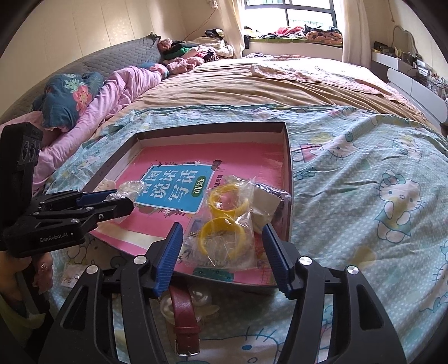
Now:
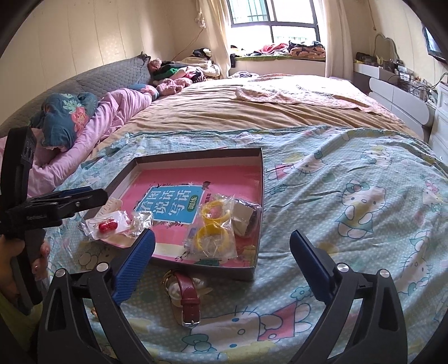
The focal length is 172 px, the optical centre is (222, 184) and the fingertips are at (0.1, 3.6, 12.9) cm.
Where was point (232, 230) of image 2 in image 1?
[251, 229]
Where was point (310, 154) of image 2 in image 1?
[340, 135]
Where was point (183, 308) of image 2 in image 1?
[177, 337]
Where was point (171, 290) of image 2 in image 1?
[163, 305]
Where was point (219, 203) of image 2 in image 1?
[233, 188]
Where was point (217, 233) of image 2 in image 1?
[230, 233]
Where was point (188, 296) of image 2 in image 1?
[183, 323]
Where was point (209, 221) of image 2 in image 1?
[219, 214]
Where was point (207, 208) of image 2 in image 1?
[217, 194]
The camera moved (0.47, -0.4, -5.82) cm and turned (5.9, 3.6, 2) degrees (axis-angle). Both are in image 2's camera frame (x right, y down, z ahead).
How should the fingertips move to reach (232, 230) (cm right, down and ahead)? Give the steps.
In image 1: (251, 229)
Lens distortion: small
With the camera's turn undone = (251, 229) rotated by (-5.9, -3.6, -2) degrees = (243, 247)
Shift in y = 247 − 230 = 17 px
Pixels from centre = 247 − 184 = 63 px
Depth = (focal length × move down − pixels from centre × move ahead) / shift = (172 × (-0.4) − 63 × (-5.82)) / 17 = (-68.8 − (-366.66)) / 17 = 297.86 / 17 = 17.5 cm
Right of the camera = (x − centre x) × depth / focal length = (232 − 222) × 17.5 / 172 = 1.0 cm
Down from the camera = (y − centre y) × depth / focal length = (230 − 184) × 17.5 / 172 = 4.7 cm
Offset = (right, down, depth) − fingertips = (1.0, 4.7, 17.5) − (0.1, 3.6, 12.9) = (0.9, 1.1, 4.6) cm
Would closing now pinch that exact spot? no
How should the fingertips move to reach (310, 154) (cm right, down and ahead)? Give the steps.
In image 1: (340, 135)
Lens distortion: too large to triangulate
Depth ≈ 29.8 cm
Right of the camera ≈ 17.0 cm
Down from the camera ≈ -5.7 cm
Offset = (right, down, depth) − fingertips = (17.0, -5.7, 29.8) − (0.1, 3.6, 12.9) = (16.9, -9.3, 16.9) cm
Would closing now pinch that exact spot? no
